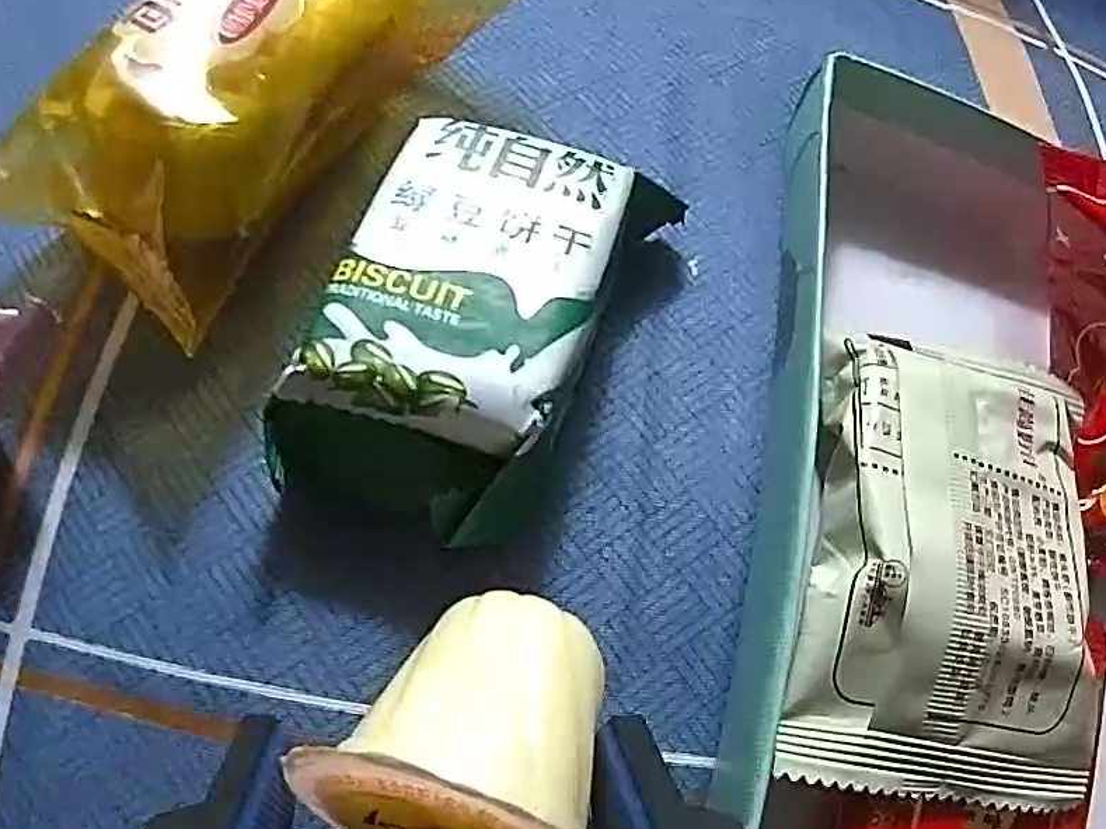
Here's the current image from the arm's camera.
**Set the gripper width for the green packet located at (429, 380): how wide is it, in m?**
~0.042 m

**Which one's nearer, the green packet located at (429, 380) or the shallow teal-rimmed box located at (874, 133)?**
The green packet

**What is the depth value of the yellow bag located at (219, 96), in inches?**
~5.1 in

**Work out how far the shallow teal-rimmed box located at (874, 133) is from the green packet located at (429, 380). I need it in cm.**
~11.8 cm

